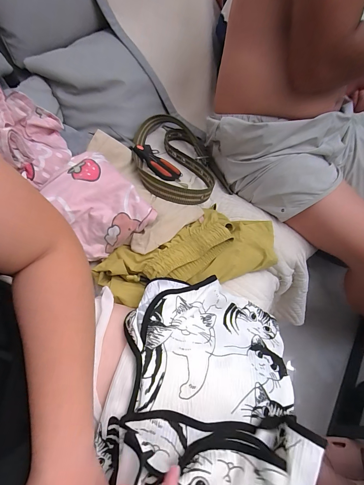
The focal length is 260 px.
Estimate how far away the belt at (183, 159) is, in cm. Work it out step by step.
Edges: (173, 117), (173, 202)
True span ≈ 21.2 cm
Apparent span = 202 - 117 = 85 px
Depth = focal length · true span / apparent span = 260 · 21.2 / 85 = 64.8 cm
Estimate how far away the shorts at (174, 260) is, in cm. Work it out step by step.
Edges: (94, 279), (272, 225)
True span ≈ 35.1 cm
Apparent span = √((272 - 94)² + (279 - 225)²) = 186 px
Depth = focal length · true span / apparent span = 260 · 35.1 / 186 = 49.1 cm
